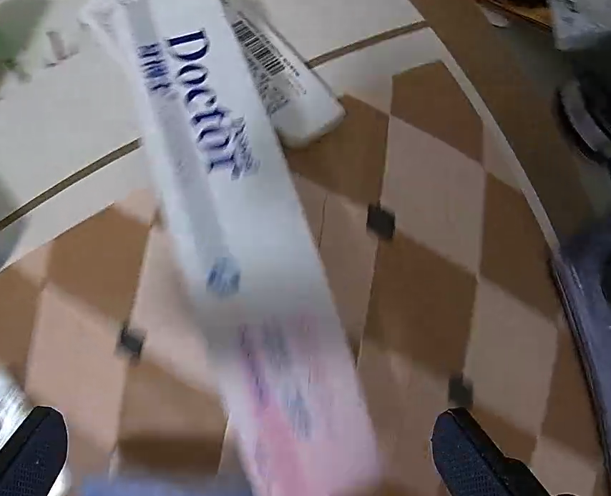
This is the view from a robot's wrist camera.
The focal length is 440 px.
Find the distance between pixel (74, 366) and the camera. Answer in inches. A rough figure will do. Around 7 in.
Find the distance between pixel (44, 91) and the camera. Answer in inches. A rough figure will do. Around 8 in.
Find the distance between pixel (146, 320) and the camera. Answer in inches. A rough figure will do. Around 7 in.
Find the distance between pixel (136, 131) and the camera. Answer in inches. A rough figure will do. Around 7 in.
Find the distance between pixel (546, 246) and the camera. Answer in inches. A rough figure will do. Around 8 in.
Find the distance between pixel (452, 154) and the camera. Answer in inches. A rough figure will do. Around 8 in.
